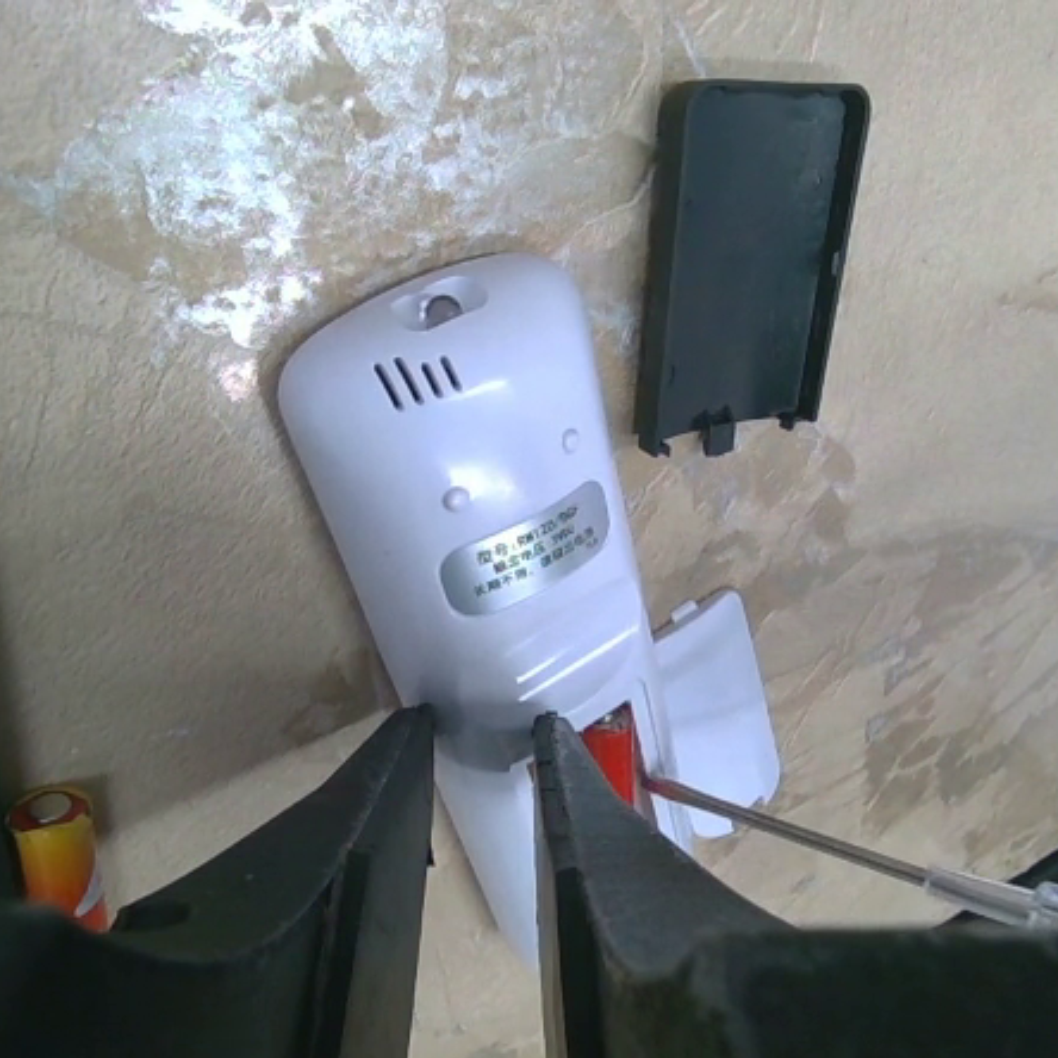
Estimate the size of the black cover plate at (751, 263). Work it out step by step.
True size ≈ 5.5 cm
Opposite edges: (737, 423), (766, 81)
Size in the image = √((766 − 737)² + (423 − 81)²) = 343 px
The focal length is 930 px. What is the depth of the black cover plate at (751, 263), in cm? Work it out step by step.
Distance = focal length × true size ÷ size in the image = 930 × 5.5 ÷ 343 = 14.9 cm
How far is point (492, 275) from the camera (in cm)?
12.2
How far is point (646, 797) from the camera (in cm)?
17.2
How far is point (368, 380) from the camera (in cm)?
11.5
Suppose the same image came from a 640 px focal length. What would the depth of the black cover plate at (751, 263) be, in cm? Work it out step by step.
Distance = focal length × true size ÷ size in the image = 640 × 5.5 ÷ 343 = 10.3 cm
